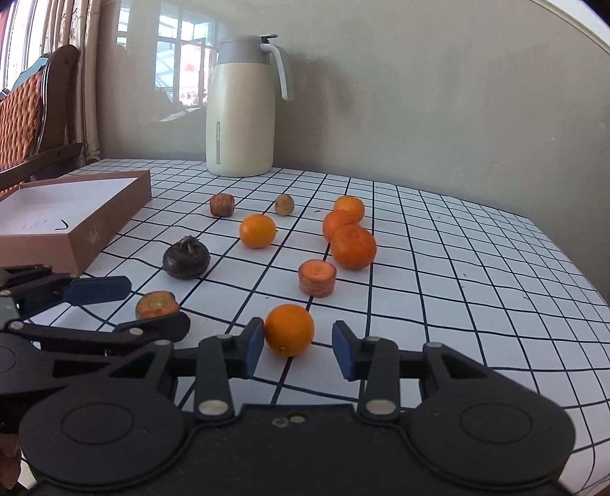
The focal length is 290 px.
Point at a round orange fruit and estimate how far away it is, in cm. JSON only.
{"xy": [352, 245], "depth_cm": 24.9}
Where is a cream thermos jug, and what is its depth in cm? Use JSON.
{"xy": [240, 121], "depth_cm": 44.7}
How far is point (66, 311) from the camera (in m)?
0.177
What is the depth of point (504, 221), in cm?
44.0
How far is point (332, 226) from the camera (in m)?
0.286
